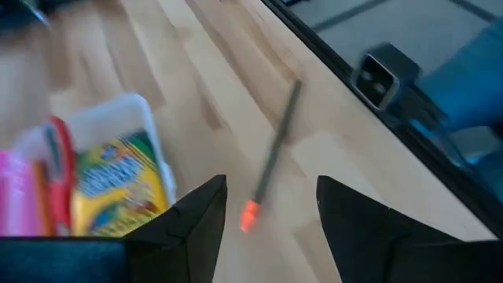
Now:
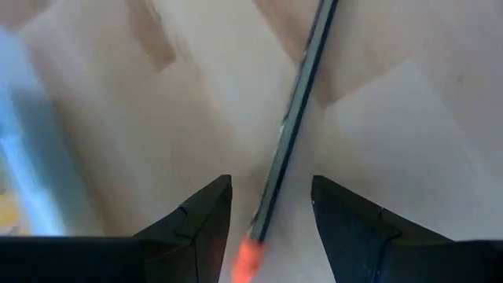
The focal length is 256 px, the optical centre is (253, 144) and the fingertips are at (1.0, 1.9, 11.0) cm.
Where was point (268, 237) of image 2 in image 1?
[263, 200]
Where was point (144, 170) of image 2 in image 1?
[200, 171]
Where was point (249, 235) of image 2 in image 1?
[253, 198]
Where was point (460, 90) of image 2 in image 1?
[346, 142]
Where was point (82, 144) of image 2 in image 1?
[172, 159]
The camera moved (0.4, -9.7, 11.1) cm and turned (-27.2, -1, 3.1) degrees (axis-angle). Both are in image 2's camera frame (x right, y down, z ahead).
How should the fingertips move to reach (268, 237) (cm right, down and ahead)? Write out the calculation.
Match in image 1: (263, 200)
Lens distortion: small
With the camera's turn undone = (263, 200) rotated by (27.2, 1, -3.1) degrees = (267, 75)
Disparity in y = 75 - 237 = -162 px
Pixels from centre = 75 - 144 = -69 px
Depth = (focal length * move down - pixels from centre * move ahead) / disparity = (256 * (-9.7) - (-69) * 11.1) / (-162) = (-2483.2 - (-765.9)) / (-162) = -1717.3 / (-162) = 10.6 cm
Right of the camera = (x - centre x) * depth / focal length = (268 - 253) * 10.6 / 256 = 0.6 cm
Down from the camera = (y - centre y) * depth / focal length = (237 - 144) * 10.6 / 256 = 3.9 cm
From the fingertips = (right, down, depth) - fingertips = (0.6, 3.9, 10.6) - (1.0, 1.9, 11.0) = (-0.4, 2.0, -0.4) cm
Between the fingers? maybe
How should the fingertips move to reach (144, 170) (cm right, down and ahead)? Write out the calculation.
Match in image 1: (200, 171)
Lens distortion: small
With the camera's turn undone = (200, 171) rotated by (27.2, 1, -3.1) degrees = (200, 48)
Disparity in y = 48 - 170 = -122 px
Pixels from centre = 48 - 144 = -96 px
Depth = (focal length * move down - pixels from centre * move ahead) / disparity = (256 * (-9.7) - (-96) * 11.1) / (-122) = (-2483.2 - (-1065.6)) / (-122) = -1417.6 / (-122) = 11.6 cm
Right of the camera = (x - centre x) * depth / focal length = (144 - 253) * 11.6 / 256 = -4.9 cm
Down from the camera = (y - centre y) * depth / focal length = (170 - 144) * 11.6 / 256 = 1.2 cm
From the fingertips = (right, down, depth) - fingertips = (-4.9, 1.2, 11.6) - (1.0, 1.9, 11.0) = (-5.9, -0.7, 0.6) cm
Between the fingers? no
